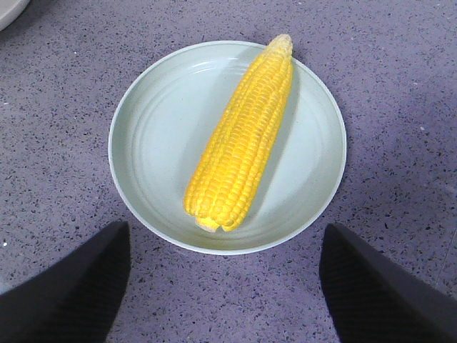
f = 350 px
- what's the forward distance to the corn from the fingertips along the tool axis
(Unit: millimeters)
= 126
- what's the forward distance to the pale plate at pixel (167, 116) from the fingertips along the tool axis
(Unit: millimeters)
= 214
- sideways move needed to align with the pale plate at pixel (167, 116), in millimeters?
= 53 to the left
- Give me the side offset to the corn, measured from the fingertips. (Unit: millimeters)
= 3 to the left
